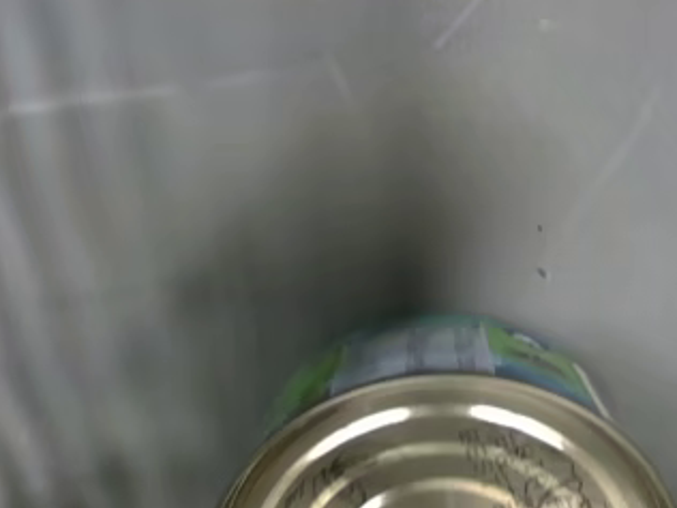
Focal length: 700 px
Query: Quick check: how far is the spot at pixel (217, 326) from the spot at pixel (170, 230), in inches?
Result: 0.8 inches.
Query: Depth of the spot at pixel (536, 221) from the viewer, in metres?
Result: 0.125 metres.
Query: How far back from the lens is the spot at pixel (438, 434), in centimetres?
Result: 9.6 centimetres.
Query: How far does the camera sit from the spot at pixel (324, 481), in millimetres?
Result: 100 millimetres.
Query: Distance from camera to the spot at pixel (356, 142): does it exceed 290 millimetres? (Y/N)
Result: N.
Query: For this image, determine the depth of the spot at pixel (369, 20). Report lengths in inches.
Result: 4.7 inches.
